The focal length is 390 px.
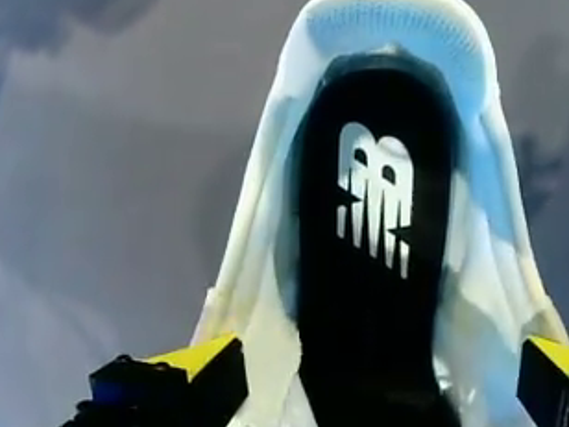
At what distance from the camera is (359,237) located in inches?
5.87

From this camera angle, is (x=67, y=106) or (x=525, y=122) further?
(x=67, y=106)

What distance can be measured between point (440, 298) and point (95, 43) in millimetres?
234

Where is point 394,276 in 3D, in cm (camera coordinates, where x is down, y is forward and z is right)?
(2.5, 14.8, 4.3)

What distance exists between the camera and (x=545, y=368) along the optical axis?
74 millimetres

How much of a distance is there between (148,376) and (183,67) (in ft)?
0.531

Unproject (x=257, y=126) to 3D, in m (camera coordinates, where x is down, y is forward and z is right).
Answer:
(-0.042, 0.190, -0.014)

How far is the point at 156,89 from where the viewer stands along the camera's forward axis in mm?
198

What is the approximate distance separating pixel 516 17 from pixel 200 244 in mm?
207

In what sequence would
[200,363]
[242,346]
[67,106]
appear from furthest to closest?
[67,106] → [242,346] → [200,363]

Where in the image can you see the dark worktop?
[47, 117]

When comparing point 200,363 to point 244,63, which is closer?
point 200,363

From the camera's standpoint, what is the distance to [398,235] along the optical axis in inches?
5.71

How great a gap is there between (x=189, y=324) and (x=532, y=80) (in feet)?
0.749

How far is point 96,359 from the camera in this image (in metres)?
0.227

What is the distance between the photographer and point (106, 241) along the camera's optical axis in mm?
213

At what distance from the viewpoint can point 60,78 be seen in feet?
0.687

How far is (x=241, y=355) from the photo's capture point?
10.8 centimetres
